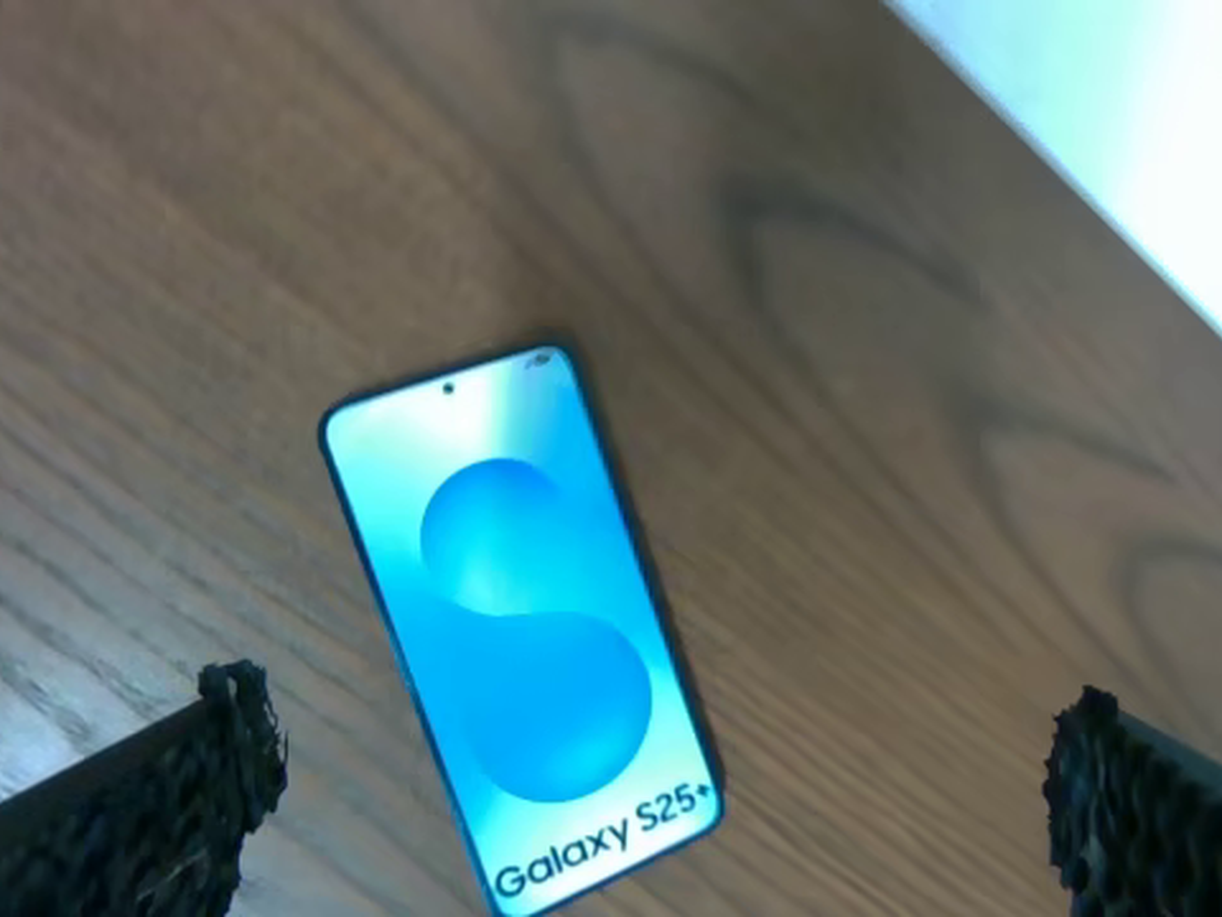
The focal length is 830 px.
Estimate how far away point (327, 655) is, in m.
0.228
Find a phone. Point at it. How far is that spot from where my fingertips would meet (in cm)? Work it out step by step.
Where the fingertips would meet: at (652, 752), depth ~ 9.5 cm
Phone: at (469, 467), depth ~ 23.3 cm
Ahead = object depth - fingertip depth = 23.3 - 9.5 = 13.8 cm
Right of the fingertips ~ -5.3 cm
Down from the fingertips ~ -3.2 cm
Total distance = sqrt(ahead**2 + right**2 + down**2) = sqrt(13.8**2 + (-5.3)**2 + (-3.2)**2) = 15.1 cm
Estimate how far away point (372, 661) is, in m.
0.231
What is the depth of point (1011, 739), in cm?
29.4
